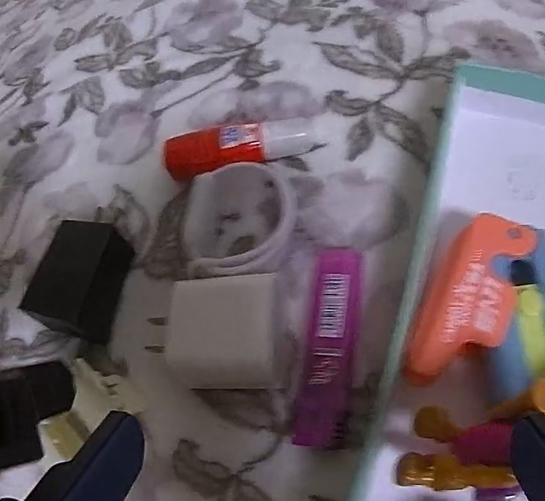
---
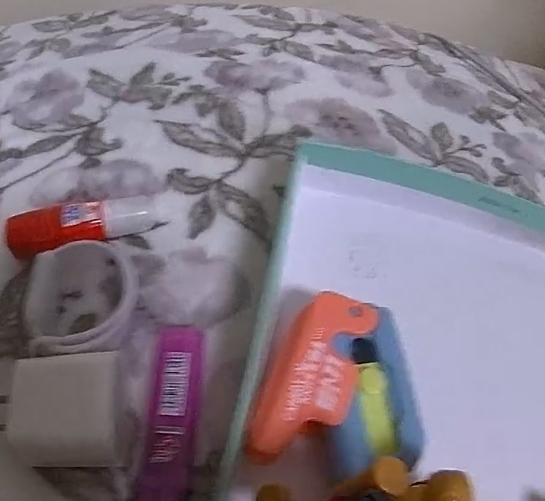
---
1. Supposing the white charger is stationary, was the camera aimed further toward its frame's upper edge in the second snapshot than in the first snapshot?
yes
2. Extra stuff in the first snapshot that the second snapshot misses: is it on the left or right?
left
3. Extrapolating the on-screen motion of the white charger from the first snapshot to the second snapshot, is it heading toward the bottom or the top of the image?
the bottom
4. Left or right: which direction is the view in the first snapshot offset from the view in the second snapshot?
left
